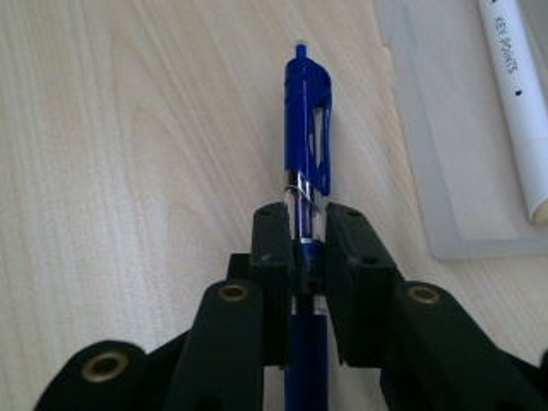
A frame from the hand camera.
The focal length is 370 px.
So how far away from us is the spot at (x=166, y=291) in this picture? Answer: 117 millimeters
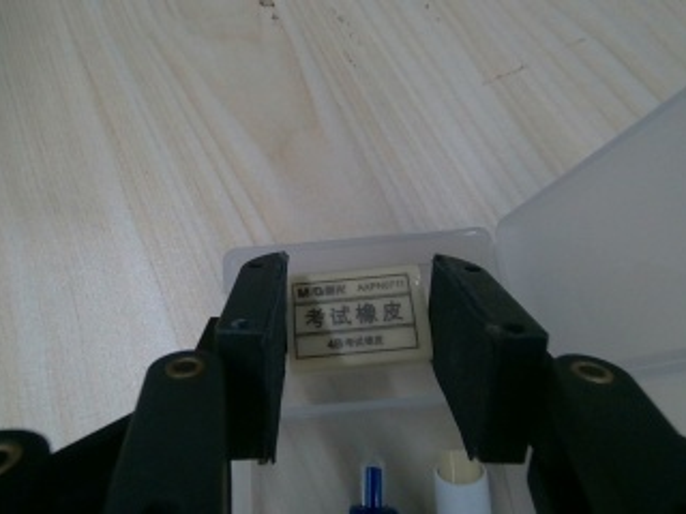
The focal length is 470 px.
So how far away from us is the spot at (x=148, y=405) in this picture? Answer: 59 millimeters
